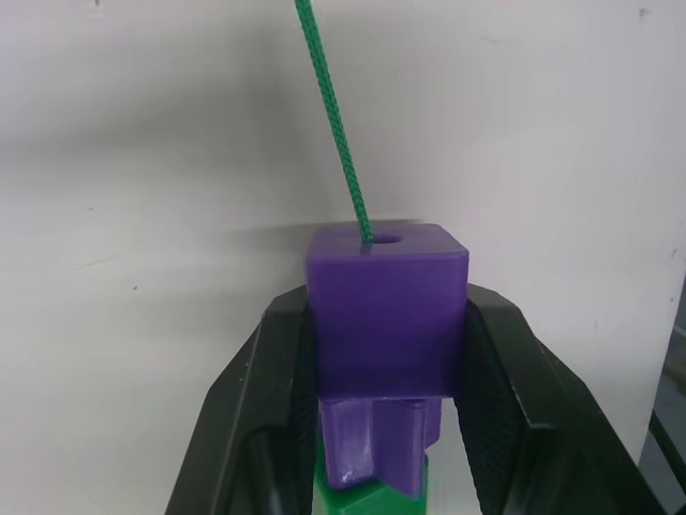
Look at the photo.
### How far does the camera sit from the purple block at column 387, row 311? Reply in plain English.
The purple block at column 387, row 311 has a depth from the camera of 7.7 cm.

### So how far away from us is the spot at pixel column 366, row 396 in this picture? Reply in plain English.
In camera coordinates, the spot at pixel column 366, row 396 has a depth of 8.4 cm.

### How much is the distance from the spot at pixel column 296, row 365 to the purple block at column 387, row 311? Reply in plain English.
The segment joining the spot at pixel column 296, row 365 and the purple block at column 387, row 311 has a length of 2.0 cm.

